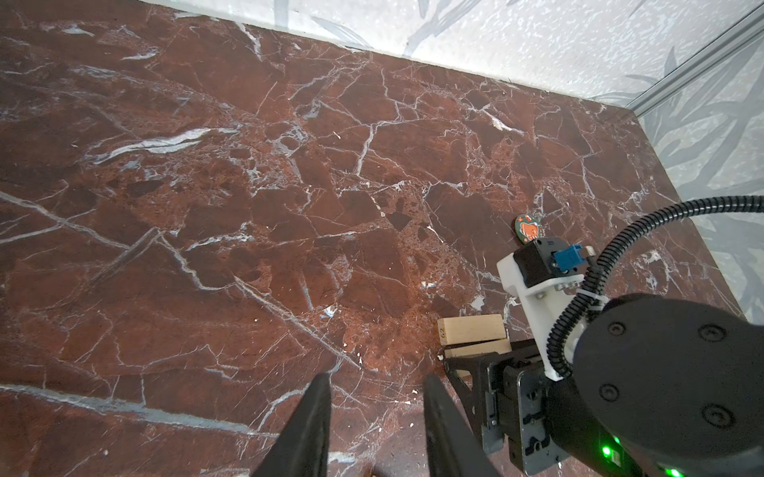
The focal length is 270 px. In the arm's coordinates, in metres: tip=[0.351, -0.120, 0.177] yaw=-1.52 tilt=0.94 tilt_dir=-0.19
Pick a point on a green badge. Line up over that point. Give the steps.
Green badge: at (526, 224)
Where the gripper would land: (319, 379)
Offset right in the image ≈ 0.270 m
Offset up in the image ≈ 0.181 m
Image right, in the arm's axes = (cos(yaw), sin(yaw)) = (cos(-1.52), sin(-1.52)) = (0.051, -0.999)
Image up, in the arm's axes = (-sin(yaw), cos(yaw)) = (0.999, 0.051)
Move = offset right · image right + offset up · image up = 0.270 · (0.051, -0.999) + 0.181 · (0.999, 0.051) = (0.195, -0.260) m
New position = tip + move = (0.351, -0.120) + (0.195, -0.260) = (0.546, -0.380) m
Distance to move = √(0.195² + (-0.260)²) = 0.325 m
Lined up before moving (within 0.02 m)? 0.325 ≥ 0.02, so no
